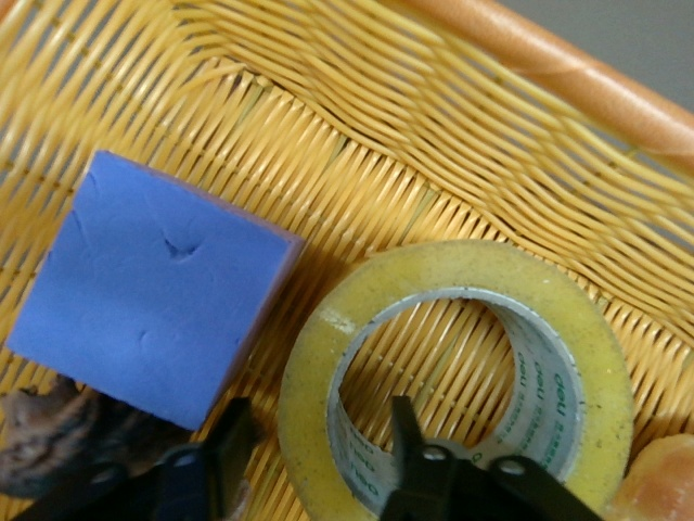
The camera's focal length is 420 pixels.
Range to the purple cube located at (x=152, y=293), in centimetres? Write "NOT_FOUND" for anything that's not in the picture.
11.7
I want to know how far point (x=428, y=212) is from the camera. (in centimetres)
17.7
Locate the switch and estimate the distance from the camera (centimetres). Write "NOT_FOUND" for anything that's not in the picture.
NOT_FOUND
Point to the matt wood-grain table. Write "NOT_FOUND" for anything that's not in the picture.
NOT_FOUND
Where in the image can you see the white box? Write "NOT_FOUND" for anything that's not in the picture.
NOT_FOUND
